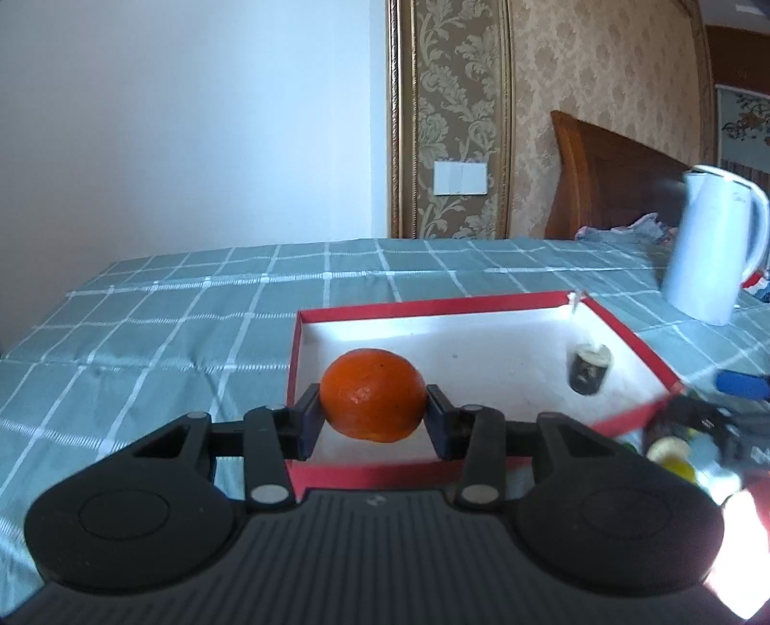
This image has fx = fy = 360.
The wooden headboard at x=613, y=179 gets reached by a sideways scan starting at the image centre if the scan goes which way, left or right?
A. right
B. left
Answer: A
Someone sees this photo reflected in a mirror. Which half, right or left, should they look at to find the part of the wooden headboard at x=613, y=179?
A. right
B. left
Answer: B
